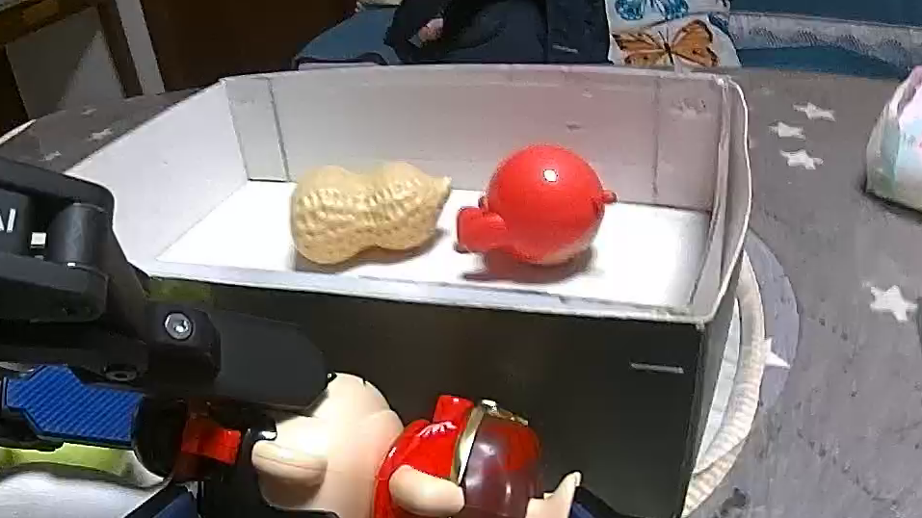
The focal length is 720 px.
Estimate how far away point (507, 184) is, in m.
0.275
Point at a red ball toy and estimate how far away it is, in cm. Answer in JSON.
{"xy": [542, 207], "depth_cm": 26.6}
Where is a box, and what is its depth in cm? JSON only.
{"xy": [606, 354], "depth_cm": 16.0}
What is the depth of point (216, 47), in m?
2.483
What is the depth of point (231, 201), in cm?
41.3
